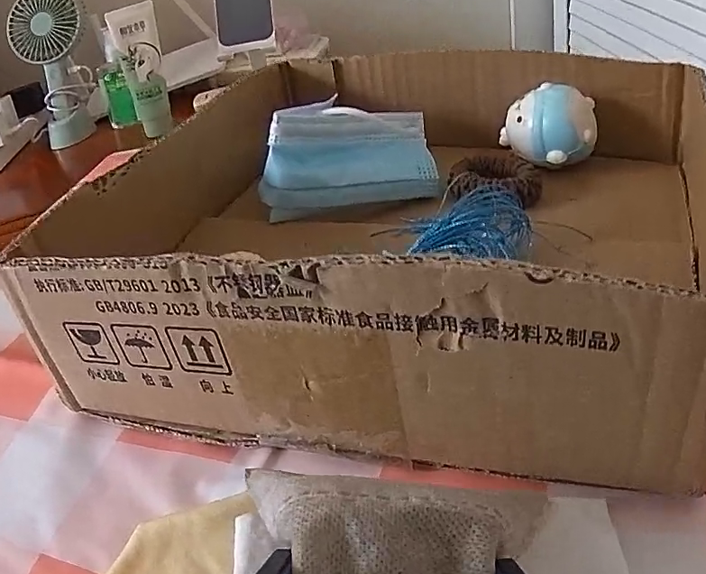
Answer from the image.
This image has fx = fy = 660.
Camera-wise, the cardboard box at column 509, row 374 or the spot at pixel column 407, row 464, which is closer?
The cardboard box at column 509, row 374
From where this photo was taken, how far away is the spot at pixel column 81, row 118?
30.9 inches
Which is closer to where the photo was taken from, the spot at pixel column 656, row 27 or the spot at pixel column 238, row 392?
The spot at pixel column 238, row 392
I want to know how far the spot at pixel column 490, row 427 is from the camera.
7.5 inches
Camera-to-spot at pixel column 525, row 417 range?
7.2 inches
